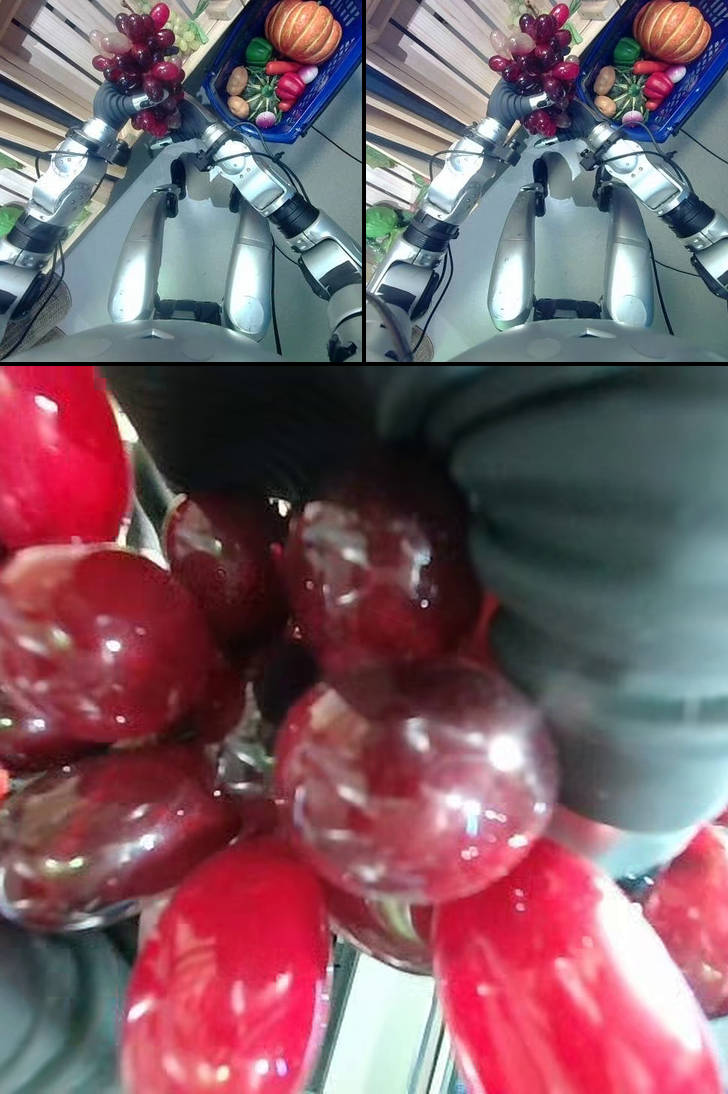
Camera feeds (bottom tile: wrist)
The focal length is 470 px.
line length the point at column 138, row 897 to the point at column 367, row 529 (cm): 6.4
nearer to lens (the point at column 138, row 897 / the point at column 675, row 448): point at column 675, row 448
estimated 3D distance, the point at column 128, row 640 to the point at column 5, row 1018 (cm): 7.6
